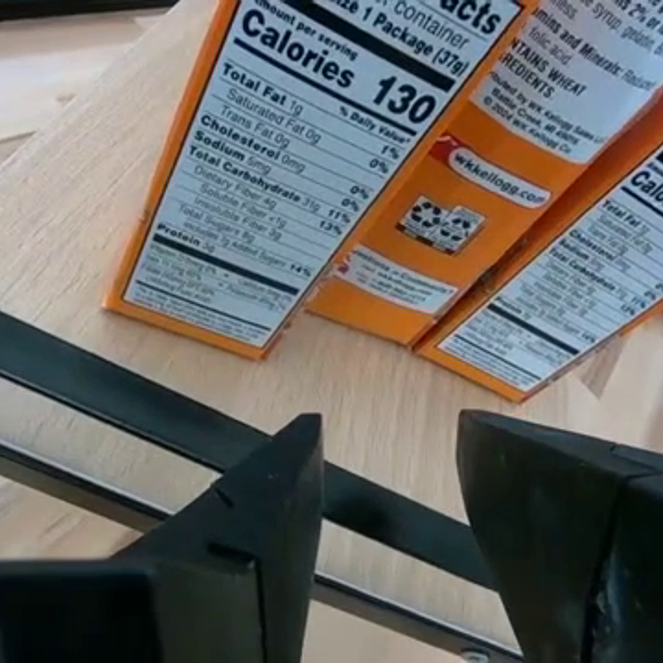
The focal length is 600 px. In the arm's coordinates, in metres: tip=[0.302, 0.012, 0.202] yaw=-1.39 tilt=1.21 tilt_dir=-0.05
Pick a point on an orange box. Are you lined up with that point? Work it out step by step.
Orange box: pixel (334, 81)
Spot straight below the gripper: (351, 473)
Offset right in the image ≈ -0.036 m
Offset up in the image ≈ 0.032 m
Image right, in the arm's axes = (cos(yaw), sin(yaw)) = (cos(-1.39), sin(-1.39)) = (0.180, -0.984)
Image up, in the arm's axes = (-sin(yaw), cos(yaw)) = (0.984, 0.180)
Move = offset right * image right + offset up * image up = -0.036 * (0.180, -0.984) + 0.032 * (0.984, 0.180) = (0.025, 0.041) m
Target = tip + move = (0.302, 0.012) + (0.025, 0.041) = (0.327, 0.053) m
Distance to move = sqrt(0.025^2 + 0.041^2) = 0.048 m
Lined up (within 0.02 m)? 0.048 >= 0.02, so no
